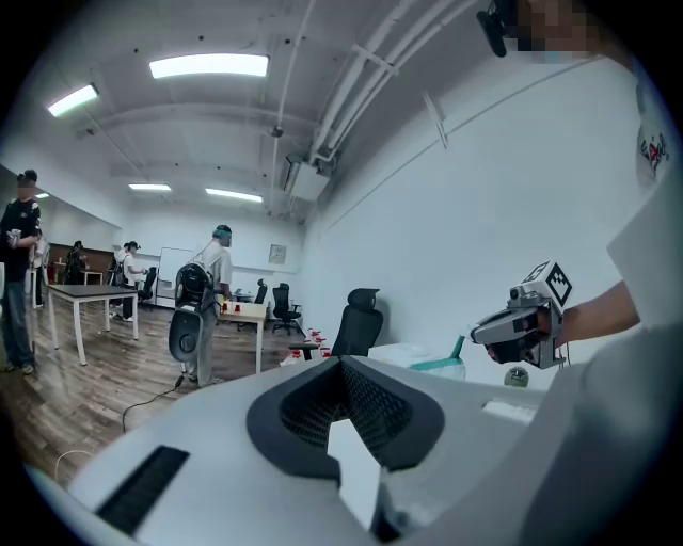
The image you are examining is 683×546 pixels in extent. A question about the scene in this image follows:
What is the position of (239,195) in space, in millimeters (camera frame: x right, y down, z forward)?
(-2156, -1698, 2906)

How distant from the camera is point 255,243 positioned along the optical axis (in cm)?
437.4

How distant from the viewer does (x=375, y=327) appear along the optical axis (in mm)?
1006

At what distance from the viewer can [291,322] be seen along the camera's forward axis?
4.520m

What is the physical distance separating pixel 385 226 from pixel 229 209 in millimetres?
4751

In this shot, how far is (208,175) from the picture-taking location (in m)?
2.842

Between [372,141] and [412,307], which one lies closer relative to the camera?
[412,307]

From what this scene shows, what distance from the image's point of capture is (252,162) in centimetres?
272.0

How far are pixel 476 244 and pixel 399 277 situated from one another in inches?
21.94

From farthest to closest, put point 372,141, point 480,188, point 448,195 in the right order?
point 372,141, point 448,195, point 480,188

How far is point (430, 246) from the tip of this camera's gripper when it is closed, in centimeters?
98.1

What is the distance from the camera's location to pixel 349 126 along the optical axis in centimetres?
136.5

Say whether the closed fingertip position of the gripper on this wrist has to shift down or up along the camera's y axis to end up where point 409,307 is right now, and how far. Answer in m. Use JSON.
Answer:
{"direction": "down", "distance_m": 0.158}

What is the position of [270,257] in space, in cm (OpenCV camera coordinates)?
(-210.6, -53.4, 458.6)

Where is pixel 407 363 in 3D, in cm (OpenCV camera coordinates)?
(29.2, 39.0, 63.8)

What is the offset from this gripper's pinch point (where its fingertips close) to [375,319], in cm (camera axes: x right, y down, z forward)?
(21.8, 24.1, 93.6)

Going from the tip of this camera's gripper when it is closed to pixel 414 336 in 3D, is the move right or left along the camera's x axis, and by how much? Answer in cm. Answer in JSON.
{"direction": "right", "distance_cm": 44.7}

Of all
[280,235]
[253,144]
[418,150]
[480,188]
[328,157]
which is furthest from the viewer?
[280,235]

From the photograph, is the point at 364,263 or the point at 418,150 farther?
the point at 364,263

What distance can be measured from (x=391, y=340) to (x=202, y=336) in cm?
168.0

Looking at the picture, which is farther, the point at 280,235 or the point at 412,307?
the point at 280,235

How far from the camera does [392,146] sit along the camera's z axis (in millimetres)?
1290

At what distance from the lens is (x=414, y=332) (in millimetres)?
929

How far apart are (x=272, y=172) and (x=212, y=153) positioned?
5.014 ft

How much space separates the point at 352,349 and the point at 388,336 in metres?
0.282

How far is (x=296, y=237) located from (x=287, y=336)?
3.005 m

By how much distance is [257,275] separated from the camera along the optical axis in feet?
14.545
